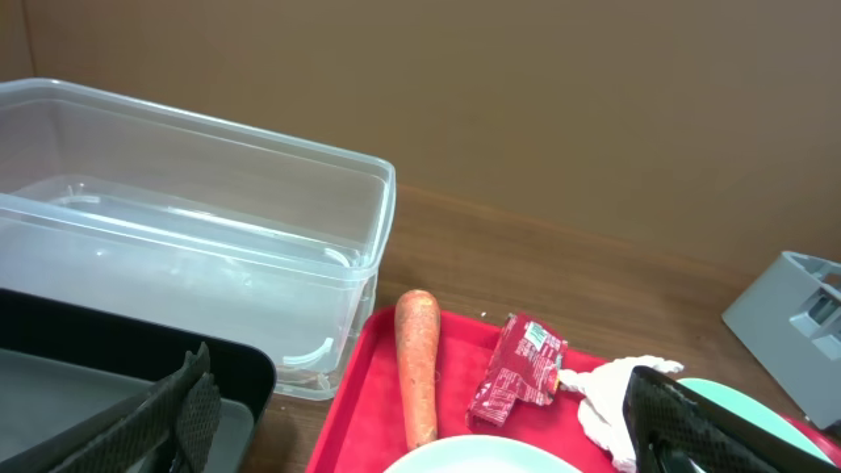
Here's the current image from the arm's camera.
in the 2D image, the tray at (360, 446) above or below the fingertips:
below
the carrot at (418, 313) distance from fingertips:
22.8 cm
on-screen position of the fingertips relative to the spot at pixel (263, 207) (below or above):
below
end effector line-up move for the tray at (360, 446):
3.6 cm to the left; 15.6 cm down
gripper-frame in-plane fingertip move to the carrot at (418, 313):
0.2 cm to the left; 12.1 cm down
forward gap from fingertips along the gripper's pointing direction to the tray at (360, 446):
10.6 cm
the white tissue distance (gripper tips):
27.0 cm
